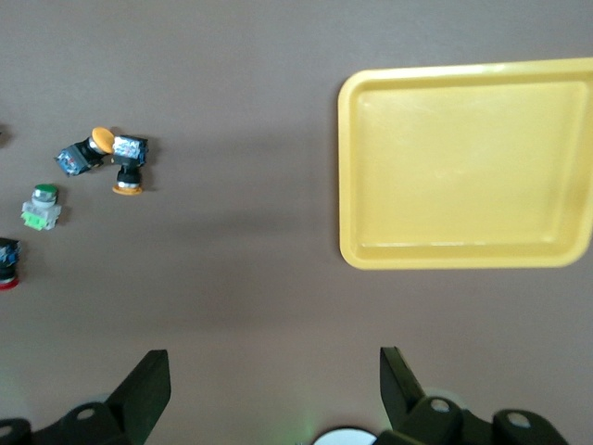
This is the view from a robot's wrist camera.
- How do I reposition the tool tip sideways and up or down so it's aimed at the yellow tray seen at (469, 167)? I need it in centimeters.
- right by 24.2 centimetres, up by 9.8 centimetres
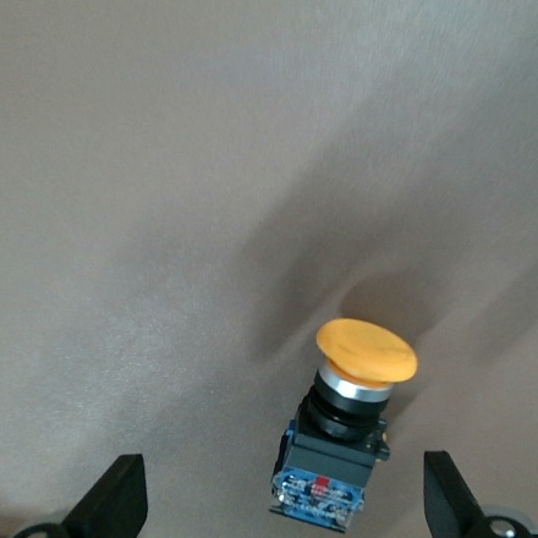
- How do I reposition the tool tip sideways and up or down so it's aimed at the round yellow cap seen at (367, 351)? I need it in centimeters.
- right by 2.9 centimetres, up by 3.7 centimetres
